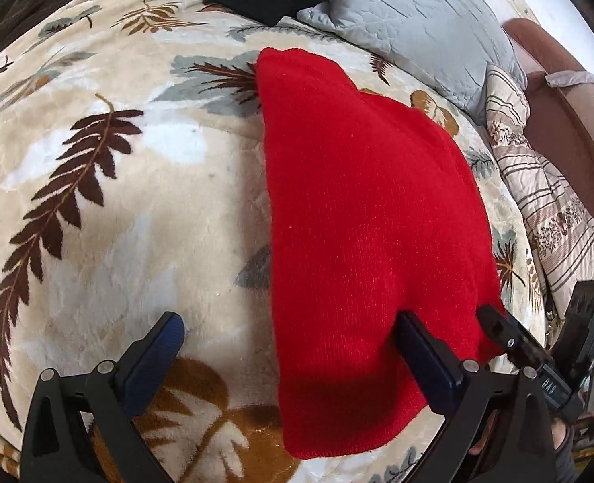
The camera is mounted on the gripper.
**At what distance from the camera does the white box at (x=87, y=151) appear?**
not found

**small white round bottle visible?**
no

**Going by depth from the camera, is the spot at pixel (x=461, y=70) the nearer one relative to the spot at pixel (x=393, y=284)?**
no

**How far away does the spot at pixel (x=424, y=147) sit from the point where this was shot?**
15.6 centimeters

